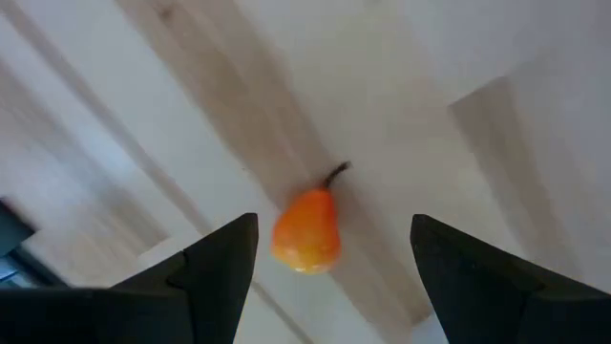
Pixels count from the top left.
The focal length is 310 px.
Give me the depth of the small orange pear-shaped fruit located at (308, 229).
128 mm

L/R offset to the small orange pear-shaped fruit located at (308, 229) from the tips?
left: 10 mm

